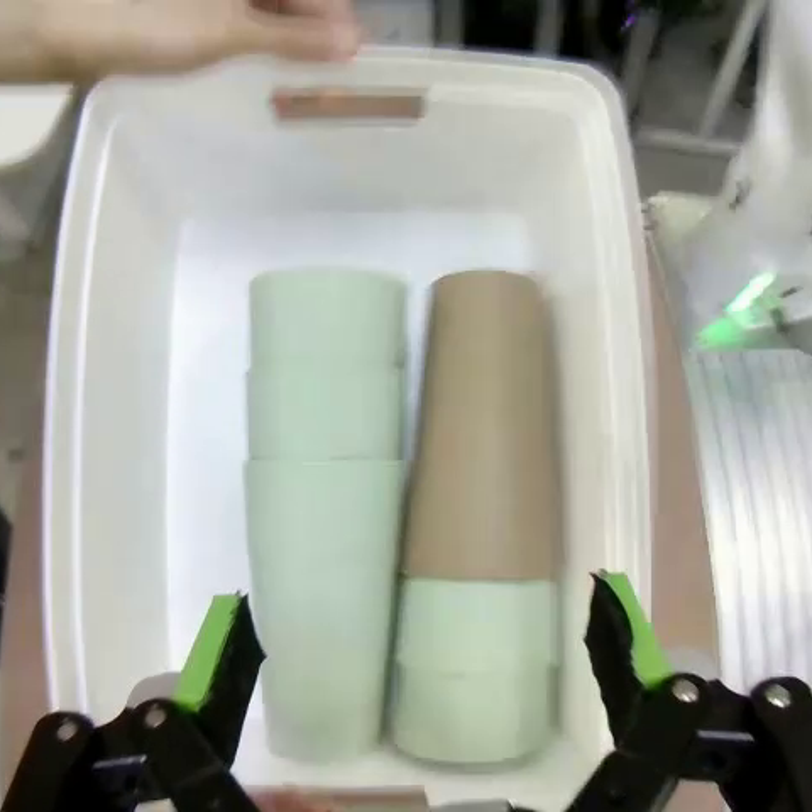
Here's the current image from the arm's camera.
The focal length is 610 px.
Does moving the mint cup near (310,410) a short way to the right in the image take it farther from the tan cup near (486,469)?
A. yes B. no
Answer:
B. no
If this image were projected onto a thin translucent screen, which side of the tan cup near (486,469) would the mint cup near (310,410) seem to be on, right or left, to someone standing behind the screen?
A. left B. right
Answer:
B. right
